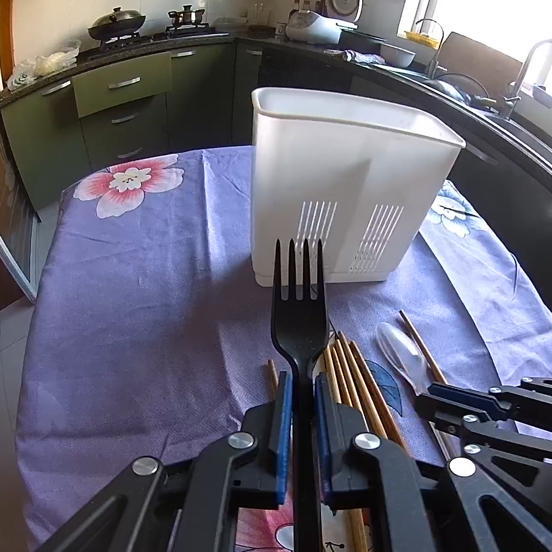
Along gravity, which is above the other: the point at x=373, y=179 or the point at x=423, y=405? point at x=373, y=179
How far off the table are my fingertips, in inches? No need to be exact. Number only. 3
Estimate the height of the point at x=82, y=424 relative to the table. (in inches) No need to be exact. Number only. 0
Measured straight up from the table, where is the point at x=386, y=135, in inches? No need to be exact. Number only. 6
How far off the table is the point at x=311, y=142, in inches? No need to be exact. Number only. 6
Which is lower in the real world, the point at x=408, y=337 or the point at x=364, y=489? point at x=408, y=337
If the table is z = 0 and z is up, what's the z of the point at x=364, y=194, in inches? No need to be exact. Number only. 4
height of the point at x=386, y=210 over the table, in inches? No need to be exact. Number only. 4
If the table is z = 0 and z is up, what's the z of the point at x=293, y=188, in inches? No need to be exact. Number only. 4
